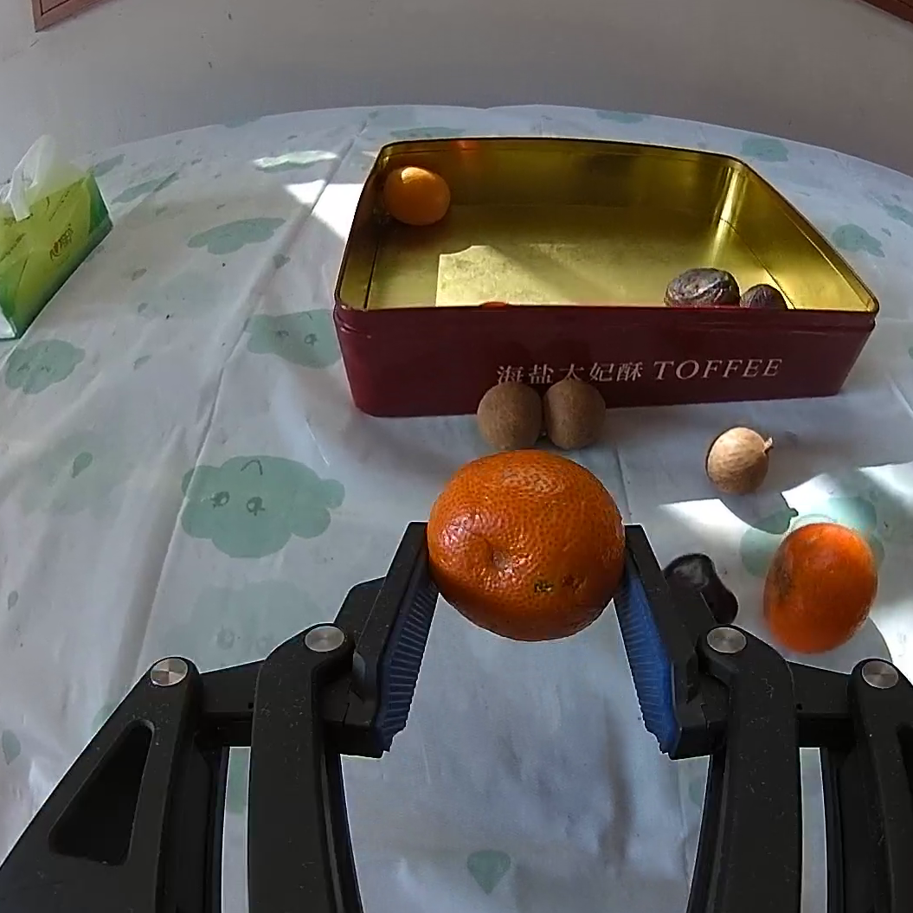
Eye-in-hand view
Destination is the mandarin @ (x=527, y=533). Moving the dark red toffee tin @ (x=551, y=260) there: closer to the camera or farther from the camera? Closer.
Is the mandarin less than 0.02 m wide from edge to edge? No.
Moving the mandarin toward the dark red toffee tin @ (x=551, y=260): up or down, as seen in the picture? Up.
